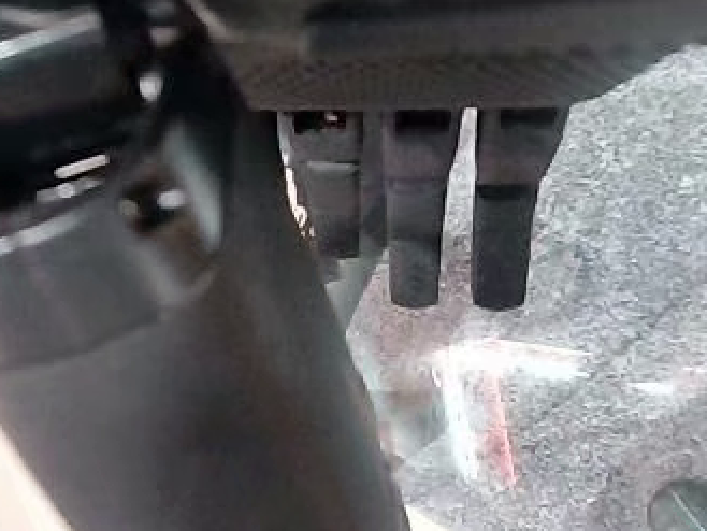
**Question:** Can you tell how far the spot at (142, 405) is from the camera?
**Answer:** The depth is 68 millimetres.

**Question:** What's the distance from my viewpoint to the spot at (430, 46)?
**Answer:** It's 62 millimetres away.

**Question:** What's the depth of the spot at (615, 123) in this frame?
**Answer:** The spot at (615, 123) sits about 575 millimetres away.

